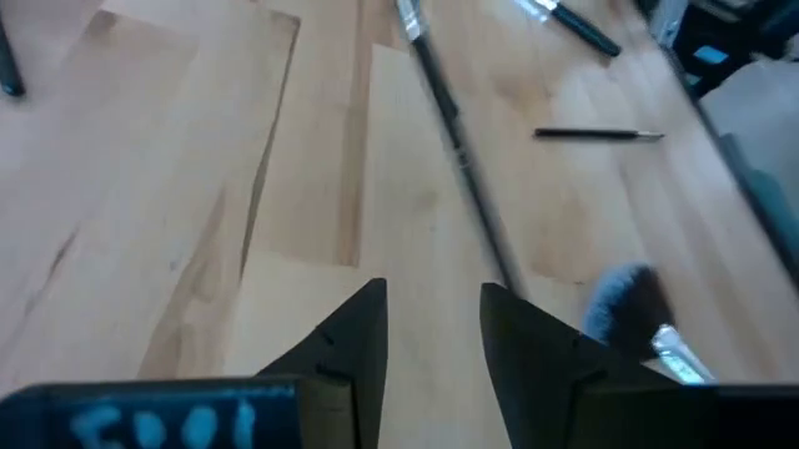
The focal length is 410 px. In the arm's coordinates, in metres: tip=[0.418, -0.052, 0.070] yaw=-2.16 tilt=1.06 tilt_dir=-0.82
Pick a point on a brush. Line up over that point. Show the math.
Brush: at (628, 319)
Where the gripper would land: (379, 361)
Offset right in the image ≈ 0.119 m
Offset up in the image ≈ 0.031 m
Image right, in the arm's axes = (cos(yaw), sin(yaw)) = (cos(-2.16), sin(-2.16)) = (-0.556, -0.831)
Image up, in the arm's axes = (-sin(yaw), cos(yaw)) = (0.831, -0.556)
Move = offset right × image right + offset up × image up = 0.119 × (-0.556, -0.831) + 0.031 × (0.831, -0.556) = (-0.040, -0.116) m
New position = tip + move = (0.418, -0.052) + (-0.040, -0.116) = (0.378, -0.168) m
Distance to move = √((-0.040)² + (-0.116)²) = 0.123 m
Already lined up (within 0.02 m)? 0.123 ≥ 0.02, so no
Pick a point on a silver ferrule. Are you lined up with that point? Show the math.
Silver ferrule: at (683, 363)
Where the gripper would land: (379, 361)
Offset right in the image ≈ 0.149 m
Offset up in the image ≈ 0.015 m
Image right, in the arm's axes = (cos(yaw), sin(yaw)) = (cos(-2.16), sin(-2.16)) = (-0.556, -0.831)
Image up, in the arm's axes = (-sin(yaw), cos(yaw)) = (0.831, -0.556)
Move = offset right × image right + offset up × image up = 0.149 × (-0.556, -0.831) + 0.015 × (0.831, -0.556) = (-0.070, -0.132) m
New position = tip + move = (0.418, -0.052) + (-0.070, -0.132) = (0.348, -0.184) m
Distance to move = √((-0.070)² + (-0.132)²) = 0.149 m
Lined up (within 0.02 m)? 0.149 ≥ 0.02, so no
